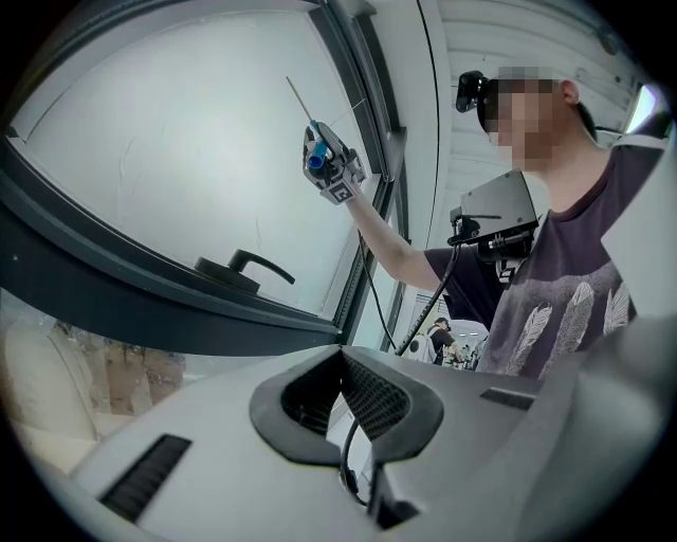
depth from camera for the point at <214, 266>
20.0 cm
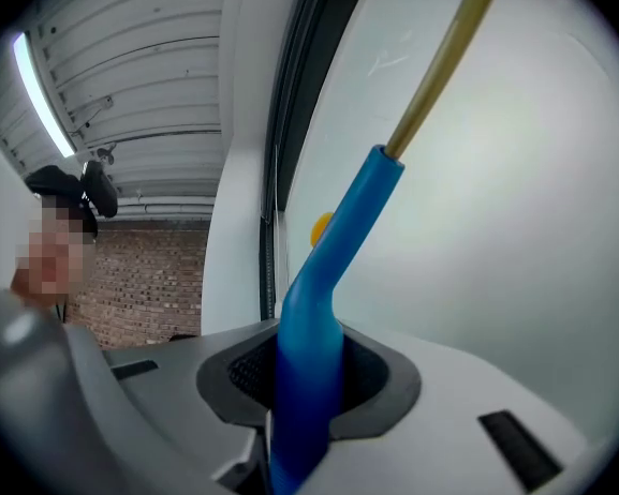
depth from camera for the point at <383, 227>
15.6 cm
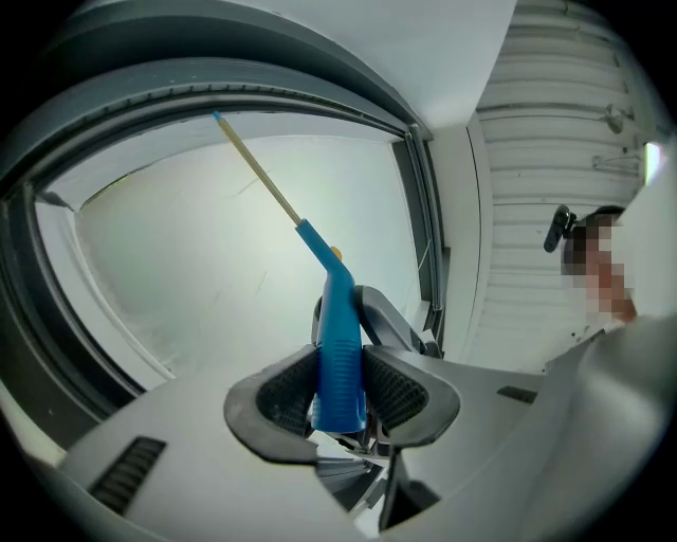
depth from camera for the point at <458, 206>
100.1 cm
